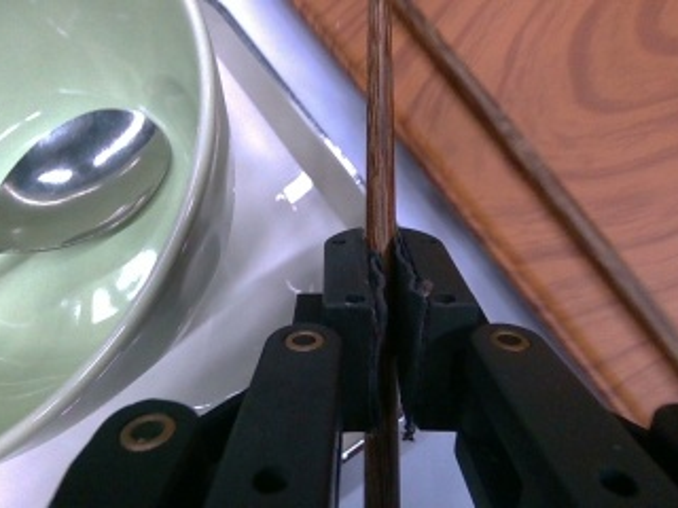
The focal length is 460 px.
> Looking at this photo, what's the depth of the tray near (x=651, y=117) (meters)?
Its depth is about 0.129 m.
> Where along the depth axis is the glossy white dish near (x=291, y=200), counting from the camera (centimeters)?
About 13.6 cm.
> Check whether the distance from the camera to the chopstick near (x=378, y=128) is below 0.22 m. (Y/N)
Y
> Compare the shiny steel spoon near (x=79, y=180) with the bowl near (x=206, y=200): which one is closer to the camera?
Closer: the bowl
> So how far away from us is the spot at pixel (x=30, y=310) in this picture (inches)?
It's about 5.1 in away.
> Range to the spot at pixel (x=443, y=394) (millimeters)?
80 mm or so.
